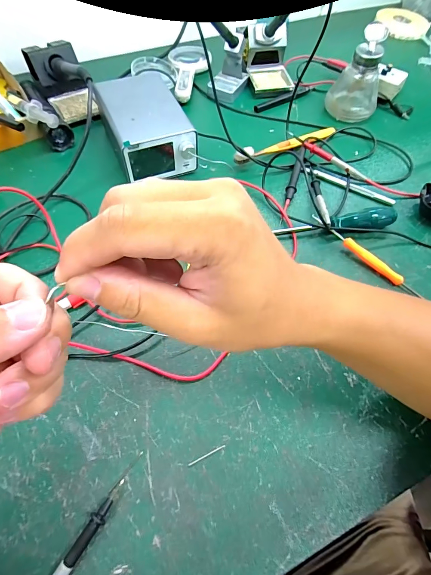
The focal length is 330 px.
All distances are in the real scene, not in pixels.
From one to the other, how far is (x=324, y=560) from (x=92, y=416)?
0.354 meters

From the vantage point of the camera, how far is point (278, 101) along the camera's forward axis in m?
0.538

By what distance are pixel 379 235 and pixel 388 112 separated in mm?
284

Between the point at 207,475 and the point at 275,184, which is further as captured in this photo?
the point at 275,184

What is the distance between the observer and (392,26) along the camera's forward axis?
0.707 meters

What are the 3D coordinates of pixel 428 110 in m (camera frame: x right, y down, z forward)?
(0.365, -0.303, 0.559)

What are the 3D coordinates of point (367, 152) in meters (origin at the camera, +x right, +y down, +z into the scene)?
(0.234, -0.207, 0.499)

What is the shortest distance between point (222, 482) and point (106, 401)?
0.403ft

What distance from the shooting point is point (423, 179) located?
1.539ft

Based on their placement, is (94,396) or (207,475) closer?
(207,475)

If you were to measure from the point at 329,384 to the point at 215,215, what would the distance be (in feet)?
0.826

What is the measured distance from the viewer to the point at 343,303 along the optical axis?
0.179 meters

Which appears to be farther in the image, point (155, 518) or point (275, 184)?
point (275, 184)

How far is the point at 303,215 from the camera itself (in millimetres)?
421

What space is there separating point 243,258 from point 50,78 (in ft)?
1.793

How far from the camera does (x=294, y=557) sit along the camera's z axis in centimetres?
24.5

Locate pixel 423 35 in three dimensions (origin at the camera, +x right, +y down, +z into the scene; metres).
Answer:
(0.446, -0.539, 0.697)

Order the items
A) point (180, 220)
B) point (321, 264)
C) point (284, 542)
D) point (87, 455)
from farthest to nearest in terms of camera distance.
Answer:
point (321, 264) → point (87, 455) → point (284, 542) → point (180, 220)

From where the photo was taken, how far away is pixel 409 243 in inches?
16.14

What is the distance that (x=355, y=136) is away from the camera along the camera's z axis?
0.514m

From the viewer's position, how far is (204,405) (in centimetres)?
29.9

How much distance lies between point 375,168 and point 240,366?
368 millimetres

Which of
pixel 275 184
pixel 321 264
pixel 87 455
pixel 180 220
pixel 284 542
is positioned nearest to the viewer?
pixel 180 220
